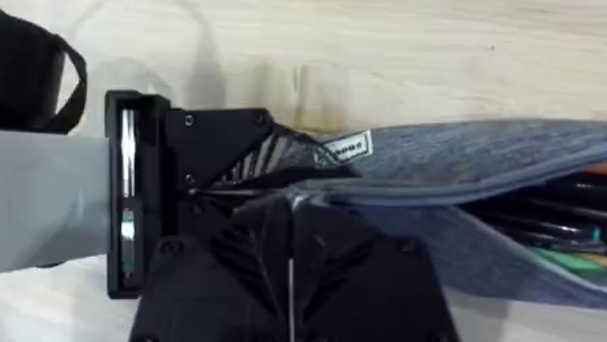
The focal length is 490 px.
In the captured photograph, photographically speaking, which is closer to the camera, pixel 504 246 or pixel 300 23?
pixel 504 246

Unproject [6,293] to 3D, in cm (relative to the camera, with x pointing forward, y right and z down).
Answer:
(40.2, -25.1, 10.3)

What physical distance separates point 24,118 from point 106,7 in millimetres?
176

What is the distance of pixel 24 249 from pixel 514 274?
0.223 meters

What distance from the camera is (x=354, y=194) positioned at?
0.767 ft

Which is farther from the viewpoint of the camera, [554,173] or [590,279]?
[590,279]

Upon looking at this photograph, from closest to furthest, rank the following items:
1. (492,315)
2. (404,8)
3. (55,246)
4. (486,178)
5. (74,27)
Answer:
(55,246) → (486,178) → (492,315) → (404,8) → (74,27)

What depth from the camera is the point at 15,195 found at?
187 millimetres

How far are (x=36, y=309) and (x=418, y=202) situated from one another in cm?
33.1

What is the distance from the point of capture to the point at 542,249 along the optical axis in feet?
0.889

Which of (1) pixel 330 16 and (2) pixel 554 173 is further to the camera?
(1) pixel 330 16

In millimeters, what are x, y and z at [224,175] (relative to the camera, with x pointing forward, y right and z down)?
(246, -40, 2)

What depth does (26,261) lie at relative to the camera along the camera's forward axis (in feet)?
0.633

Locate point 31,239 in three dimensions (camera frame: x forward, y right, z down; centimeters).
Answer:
(19.4, -11.0, 2.8)

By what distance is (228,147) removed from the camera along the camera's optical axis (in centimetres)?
24.3

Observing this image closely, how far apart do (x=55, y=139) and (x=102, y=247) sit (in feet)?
0.182

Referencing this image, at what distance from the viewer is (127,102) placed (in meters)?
0.233

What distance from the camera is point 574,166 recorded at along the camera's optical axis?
219mm

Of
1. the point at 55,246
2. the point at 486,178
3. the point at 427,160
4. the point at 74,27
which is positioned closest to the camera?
the point at 55,246

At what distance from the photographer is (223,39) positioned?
1.216 feet

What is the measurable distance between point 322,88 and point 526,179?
0.164m

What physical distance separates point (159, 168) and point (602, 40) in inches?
10.73

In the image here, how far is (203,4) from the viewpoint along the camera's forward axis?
1.240 ft
